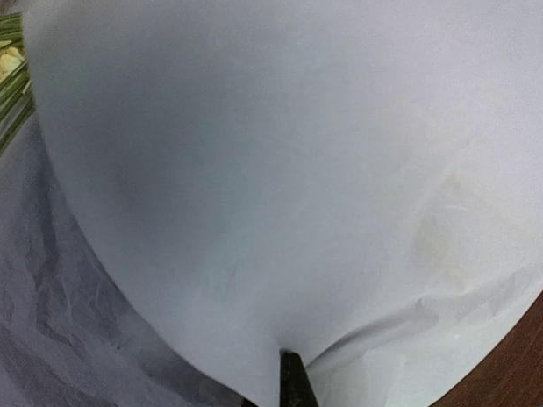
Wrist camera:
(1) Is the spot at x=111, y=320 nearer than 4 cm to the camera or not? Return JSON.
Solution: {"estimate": false}
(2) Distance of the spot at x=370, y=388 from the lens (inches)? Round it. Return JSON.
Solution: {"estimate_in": 3}
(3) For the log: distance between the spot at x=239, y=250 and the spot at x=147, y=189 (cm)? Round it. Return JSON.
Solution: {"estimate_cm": 4}
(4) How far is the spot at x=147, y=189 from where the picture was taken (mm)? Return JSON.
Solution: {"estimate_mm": 90}
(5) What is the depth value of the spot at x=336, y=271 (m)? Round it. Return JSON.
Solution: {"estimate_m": 0.09}
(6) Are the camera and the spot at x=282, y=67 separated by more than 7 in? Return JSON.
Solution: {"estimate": false}
